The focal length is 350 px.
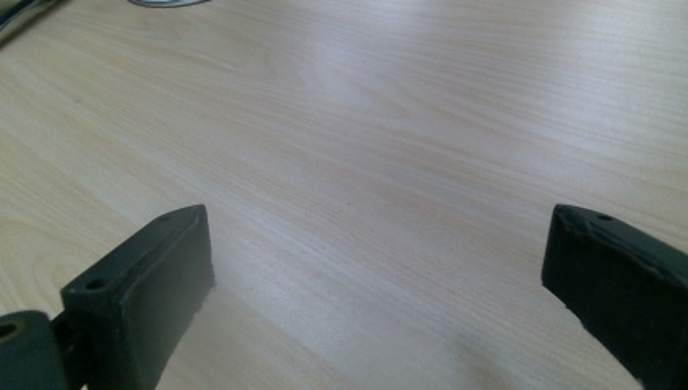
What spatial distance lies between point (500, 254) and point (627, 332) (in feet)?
0.256

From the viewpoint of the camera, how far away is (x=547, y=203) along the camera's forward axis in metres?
0.160

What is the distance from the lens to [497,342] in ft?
0.418

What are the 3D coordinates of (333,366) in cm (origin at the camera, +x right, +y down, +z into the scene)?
(-0.4, 6.2, 12.8)

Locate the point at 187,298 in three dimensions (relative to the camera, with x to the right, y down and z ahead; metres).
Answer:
(-0.034, 0.023, 0.077)

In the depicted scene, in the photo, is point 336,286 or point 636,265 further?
point 336,286

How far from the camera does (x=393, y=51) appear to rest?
9.52 inches

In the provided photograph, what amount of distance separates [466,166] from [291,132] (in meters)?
0.097

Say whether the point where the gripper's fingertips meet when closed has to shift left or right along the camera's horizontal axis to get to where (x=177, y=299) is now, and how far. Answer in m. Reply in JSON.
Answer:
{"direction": "left", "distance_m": 0.043}

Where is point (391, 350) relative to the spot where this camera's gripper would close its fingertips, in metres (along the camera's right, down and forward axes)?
(0.009, 0.051, 0.017)

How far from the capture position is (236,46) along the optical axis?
10.34 inches

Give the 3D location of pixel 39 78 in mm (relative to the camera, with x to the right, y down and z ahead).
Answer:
(-226, -86, 261)

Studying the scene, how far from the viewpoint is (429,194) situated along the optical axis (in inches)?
6.65

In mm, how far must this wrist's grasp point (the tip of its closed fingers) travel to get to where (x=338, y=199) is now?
61

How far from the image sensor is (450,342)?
0.129 meters

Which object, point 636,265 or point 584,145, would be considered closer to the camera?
point 636,265

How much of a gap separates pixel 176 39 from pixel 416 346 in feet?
0.922

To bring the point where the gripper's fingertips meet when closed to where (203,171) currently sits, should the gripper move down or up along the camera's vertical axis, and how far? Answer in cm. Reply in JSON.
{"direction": "up", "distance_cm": 1.9}

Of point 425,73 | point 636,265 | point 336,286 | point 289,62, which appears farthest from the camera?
point 289,62

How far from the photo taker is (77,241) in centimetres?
17.0

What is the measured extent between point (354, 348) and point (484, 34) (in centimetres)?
22.4

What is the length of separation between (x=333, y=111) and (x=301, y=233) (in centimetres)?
8.3

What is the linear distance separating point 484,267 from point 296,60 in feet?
0.597

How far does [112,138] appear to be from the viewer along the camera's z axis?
0.213 m

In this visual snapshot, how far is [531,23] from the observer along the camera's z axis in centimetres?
24.9

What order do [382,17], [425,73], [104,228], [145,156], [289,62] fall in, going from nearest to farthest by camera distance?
1. [104,228]
2. [145,156]
3. [425,73]
4. [289,62]
5. [382,17]

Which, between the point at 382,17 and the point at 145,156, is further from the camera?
the point at 382,17
